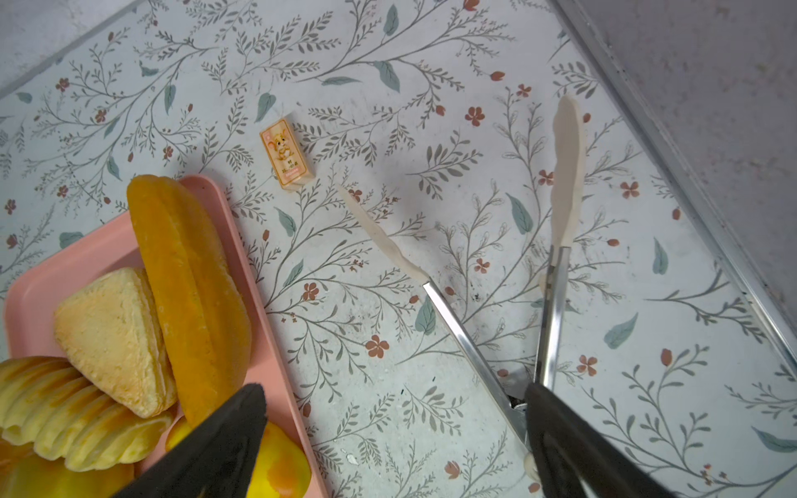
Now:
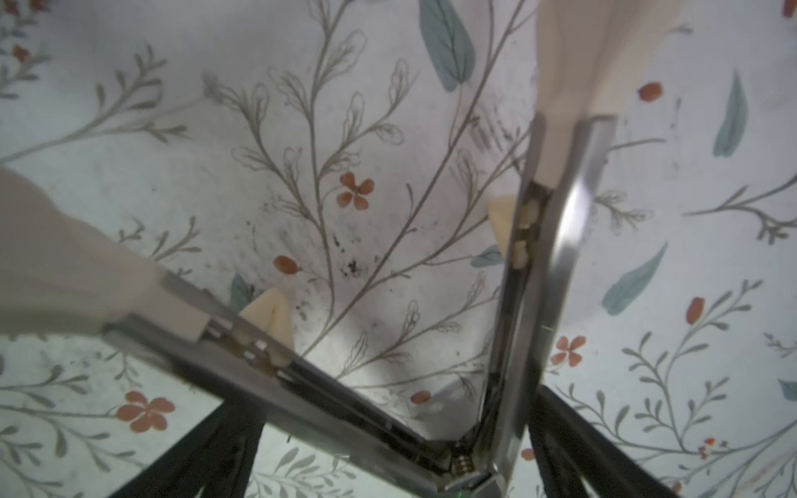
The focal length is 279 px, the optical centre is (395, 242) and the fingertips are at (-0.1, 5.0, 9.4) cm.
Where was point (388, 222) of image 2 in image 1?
[494, 280]
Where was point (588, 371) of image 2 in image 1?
[602, 382]
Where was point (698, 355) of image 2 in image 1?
[677, 389]
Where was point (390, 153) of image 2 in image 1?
[497, 253]
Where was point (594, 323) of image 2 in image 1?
[601, 351]
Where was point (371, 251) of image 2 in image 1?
[485, 291]
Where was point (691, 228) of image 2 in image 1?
[651, 307]
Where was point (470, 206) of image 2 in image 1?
[530, 278]
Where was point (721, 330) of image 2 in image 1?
[689, 375]
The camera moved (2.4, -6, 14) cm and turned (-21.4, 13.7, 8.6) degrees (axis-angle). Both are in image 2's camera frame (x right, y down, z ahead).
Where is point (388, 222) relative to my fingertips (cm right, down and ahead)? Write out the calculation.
Same point in image 1: (494, 280)
Lens distortion: small, but non-square pixels can throw off triangulation
Estimated depth ≈ 9.3 cm
Right of the camera = (x − centre x) × depth ÷ focal length = (388 − 395) × 9.3 ÷ 279 = -0.2 cm
Down from the camera = (y − centre y) × depth ÷ focal length = (222 − 242) × 9.3 ÷ 279 = -0.7 cm
From the fingertips = (right, down, depth) − fingertips = (-0.2, -0.7, 9.3) − (-0.1, 5.0, 9.4) = (-0.1, -5.7, -0.1) cm
Between the fingers? no
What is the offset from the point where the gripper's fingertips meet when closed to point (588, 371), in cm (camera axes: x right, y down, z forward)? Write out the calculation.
Same point in image 1: (602, 382)
Lens distortion: small
With the camera's turn undone = (602, 382) rotated by (21.4, -13.7, -8.6) degrees = (508, 237)
Shift in y = 237 − 371 = -134 px
Pixels from centre = 237 − 242 = -5 px
Depth = (focal length × move down − pixels from centre × move ahead) ÷ shift = (279 × (-6) − (-5) × 14) ÷ (-134) = (-1674 − (-70)) ÷ (-134) = -1604 ÷ (-134) = 12.0 cm
Right of the camera ≈ 8.4 cm
Down from the camera ≈ 5.2 cm
From the fingertips = (right, down, depth) − fingertips = (8.4, 5.2, 12.0) − (-0.1, 5.0, 9.4) = (8.5, 0.2, 2.6) cm
Between the fingers? no
